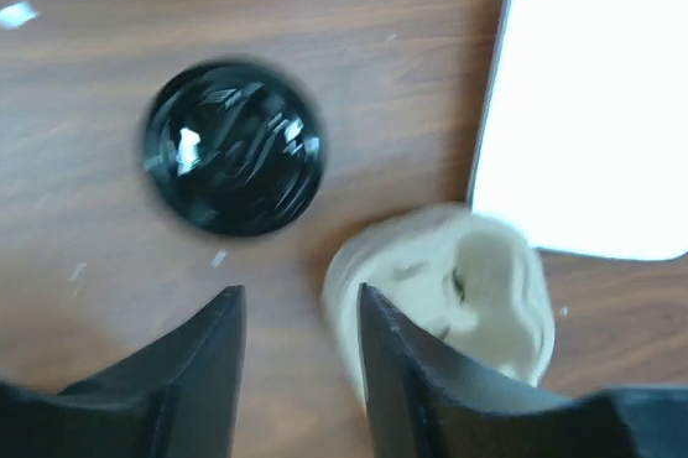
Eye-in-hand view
Along the viewing direction, how far away is the white flat tray, in centimetres?
27.7 cm.

Where in the image can you see the black lid?
(233, 149)

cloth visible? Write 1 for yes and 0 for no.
0

